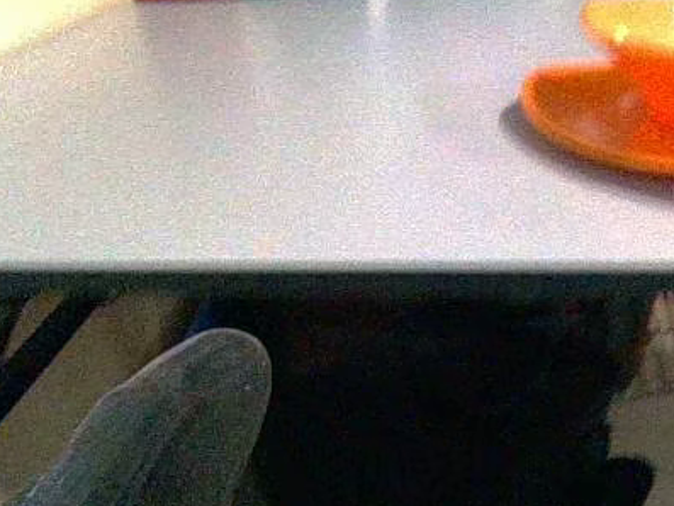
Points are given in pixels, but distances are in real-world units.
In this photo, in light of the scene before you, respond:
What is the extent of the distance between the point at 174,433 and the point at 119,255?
11.93 inches

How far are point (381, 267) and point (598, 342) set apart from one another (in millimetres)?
731

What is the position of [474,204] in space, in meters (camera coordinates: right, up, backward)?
(0.074, 0.026, -0.368)

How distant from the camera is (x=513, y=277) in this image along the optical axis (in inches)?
12.13

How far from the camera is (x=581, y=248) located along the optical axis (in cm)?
31.6

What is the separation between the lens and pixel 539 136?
0.430 metres

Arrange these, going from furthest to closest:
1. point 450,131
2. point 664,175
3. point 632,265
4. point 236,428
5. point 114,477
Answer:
point 450,131 > point 664,175 > point 632,265 > point 236,428 > point 114,477

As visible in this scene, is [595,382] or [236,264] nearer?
[236,264]

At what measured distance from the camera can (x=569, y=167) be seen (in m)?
0.391

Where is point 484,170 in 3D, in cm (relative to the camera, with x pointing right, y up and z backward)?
(8.6, 4.8, -40.1)

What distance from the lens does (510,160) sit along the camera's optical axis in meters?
0.408

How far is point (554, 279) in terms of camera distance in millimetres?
305

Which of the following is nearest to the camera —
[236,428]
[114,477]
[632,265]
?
[114,477]

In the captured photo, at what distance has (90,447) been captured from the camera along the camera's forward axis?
0.070 meters

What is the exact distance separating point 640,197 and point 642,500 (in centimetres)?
65.8

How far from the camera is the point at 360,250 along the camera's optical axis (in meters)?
0.338

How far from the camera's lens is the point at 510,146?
16.69 inches

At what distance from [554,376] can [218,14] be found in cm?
62.9

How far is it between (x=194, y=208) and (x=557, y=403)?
651 millimetres

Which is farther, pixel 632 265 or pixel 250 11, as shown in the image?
pixel 250 11

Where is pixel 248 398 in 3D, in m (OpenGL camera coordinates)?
(-0.012, -0.020, -0.096)

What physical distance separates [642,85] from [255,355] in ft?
1.213
